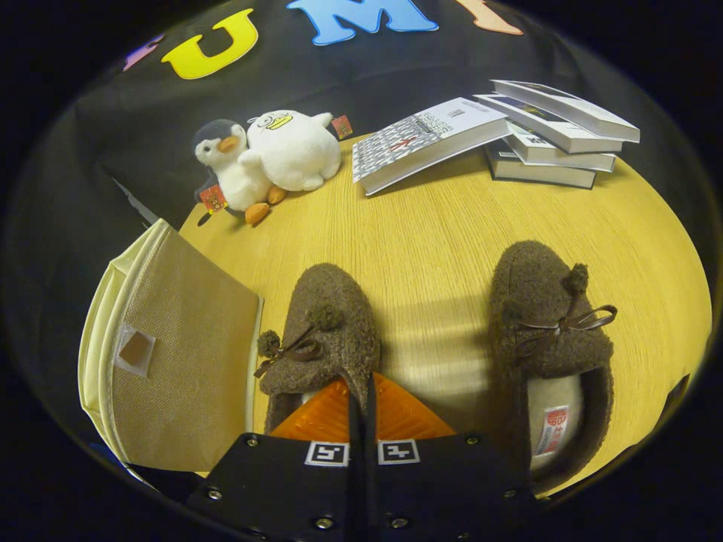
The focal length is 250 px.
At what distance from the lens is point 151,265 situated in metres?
0.155

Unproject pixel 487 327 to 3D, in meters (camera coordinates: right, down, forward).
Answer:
(0.116, 0.059, 0.201)

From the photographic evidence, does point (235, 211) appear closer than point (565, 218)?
No

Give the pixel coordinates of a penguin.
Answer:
(227,169)

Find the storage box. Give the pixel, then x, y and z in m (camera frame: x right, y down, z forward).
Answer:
(175, 361), at (-0.162, 0.088, 0.156)

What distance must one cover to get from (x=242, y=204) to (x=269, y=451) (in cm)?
44.7

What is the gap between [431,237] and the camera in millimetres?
280

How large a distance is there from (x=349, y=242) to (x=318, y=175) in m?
0.194

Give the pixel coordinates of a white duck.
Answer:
(295, 147)

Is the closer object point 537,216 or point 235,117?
point 537,216

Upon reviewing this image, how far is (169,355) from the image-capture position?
5.94 inches

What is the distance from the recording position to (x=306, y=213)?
393 millimetres

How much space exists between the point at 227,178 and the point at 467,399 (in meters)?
0.497

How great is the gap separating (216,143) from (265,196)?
158 millimetres

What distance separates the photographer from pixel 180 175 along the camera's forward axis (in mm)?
629

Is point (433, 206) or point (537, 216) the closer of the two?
point (537, 216)

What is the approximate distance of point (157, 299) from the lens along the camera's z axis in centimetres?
15.4

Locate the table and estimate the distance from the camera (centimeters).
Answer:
(431, 225), 28.8 centimeters

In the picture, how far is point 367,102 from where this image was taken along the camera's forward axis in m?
0.519

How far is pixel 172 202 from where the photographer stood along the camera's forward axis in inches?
27.94

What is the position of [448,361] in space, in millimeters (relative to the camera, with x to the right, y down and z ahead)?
(78, 92, 197)
